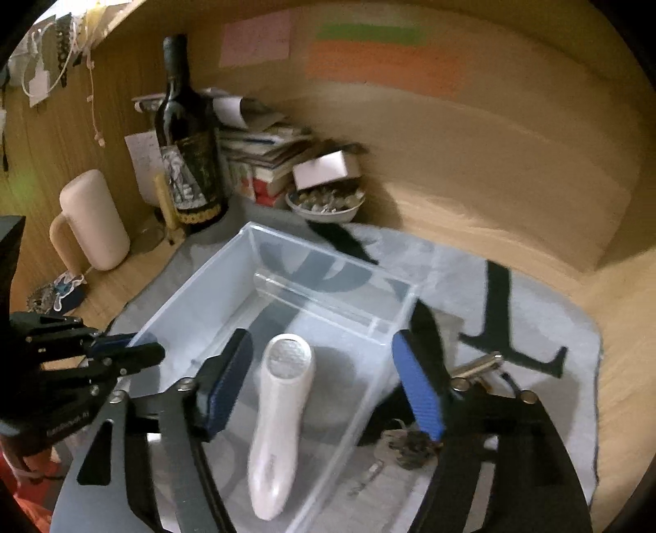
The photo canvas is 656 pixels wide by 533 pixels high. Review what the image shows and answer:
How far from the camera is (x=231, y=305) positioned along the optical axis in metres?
0.240

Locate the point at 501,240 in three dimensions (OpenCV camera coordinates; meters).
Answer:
(0.272, -0.047, 0.309)

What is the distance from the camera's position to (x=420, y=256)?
0.309 meters

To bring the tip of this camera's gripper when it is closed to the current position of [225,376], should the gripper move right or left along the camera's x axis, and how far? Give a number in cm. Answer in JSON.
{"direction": "left", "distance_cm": 3.3}

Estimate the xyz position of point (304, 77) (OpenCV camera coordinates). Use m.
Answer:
(-0.023, -0.283, 0.289)

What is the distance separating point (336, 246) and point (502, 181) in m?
0.248

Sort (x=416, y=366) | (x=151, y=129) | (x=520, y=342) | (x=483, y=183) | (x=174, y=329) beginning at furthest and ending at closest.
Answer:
(x=151, y=129), (x=483, y=183), (x=520, y=342), (x=174, y=329), (x=416, y=366)

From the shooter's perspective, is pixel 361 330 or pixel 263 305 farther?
pixel 263 305

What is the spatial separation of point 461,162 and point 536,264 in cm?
20.4

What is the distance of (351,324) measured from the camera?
0.239 metres

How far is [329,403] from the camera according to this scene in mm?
188

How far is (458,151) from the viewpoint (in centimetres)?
26.9

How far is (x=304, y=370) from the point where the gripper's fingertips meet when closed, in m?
0.057

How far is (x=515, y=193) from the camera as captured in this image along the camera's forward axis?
25.8 centimetres

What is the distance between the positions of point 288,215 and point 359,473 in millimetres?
298

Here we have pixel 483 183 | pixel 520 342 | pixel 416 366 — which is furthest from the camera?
pixel 483 183

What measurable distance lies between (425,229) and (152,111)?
470 millimetres

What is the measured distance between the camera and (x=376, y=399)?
0.191 m

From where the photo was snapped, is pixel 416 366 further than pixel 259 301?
No

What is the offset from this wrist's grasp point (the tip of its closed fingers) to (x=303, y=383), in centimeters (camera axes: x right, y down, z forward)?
(-1.3, 4.3, 3.9)

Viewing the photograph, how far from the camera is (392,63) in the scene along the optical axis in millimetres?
229

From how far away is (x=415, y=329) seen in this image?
0.239 m

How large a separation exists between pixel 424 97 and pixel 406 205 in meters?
0.164

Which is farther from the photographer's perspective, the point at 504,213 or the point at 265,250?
the point at 504,213

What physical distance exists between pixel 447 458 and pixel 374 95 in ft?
1.192

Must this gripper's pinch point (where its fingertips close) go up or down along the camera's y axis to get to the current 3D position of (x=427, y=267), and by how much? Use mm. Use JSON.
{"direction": "up", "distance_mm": 41}

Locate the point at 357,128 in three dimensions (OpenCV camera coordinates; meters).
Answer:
(0.052, -0.204, 0.315)
